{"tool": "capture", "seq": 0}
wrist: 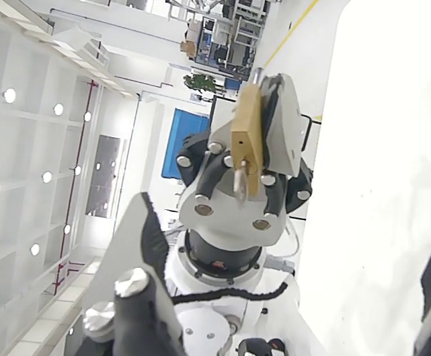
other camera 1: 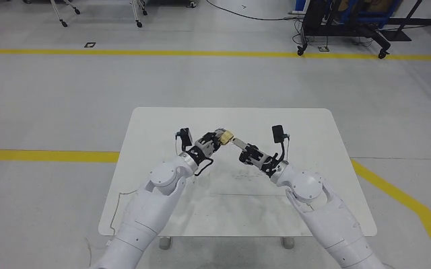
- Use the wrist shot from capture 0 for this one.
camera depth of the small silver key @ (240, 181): 0.15 m
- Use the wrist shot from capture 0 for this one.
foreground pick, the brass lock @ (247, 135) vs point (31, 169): The brass lock @ (247, 135)
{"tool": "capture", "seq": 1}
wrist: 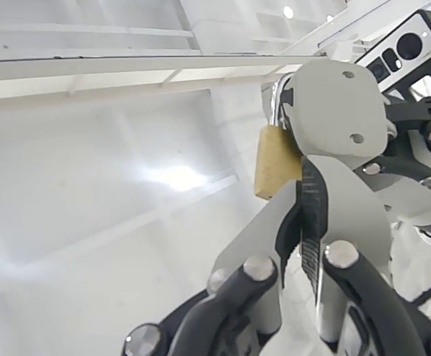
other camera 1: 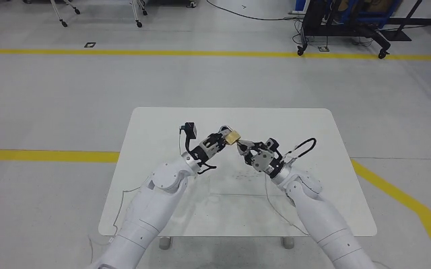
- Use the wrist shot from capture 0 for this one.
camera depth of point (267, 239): 0.22 m
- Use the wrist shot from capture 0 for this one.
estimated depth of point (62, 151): 6.21 m
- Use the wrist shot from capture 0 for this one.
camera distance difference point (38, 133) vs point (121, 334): 5.34 m
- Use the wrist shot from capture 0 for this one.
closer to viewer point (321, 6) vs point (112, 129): Point (321, 6)
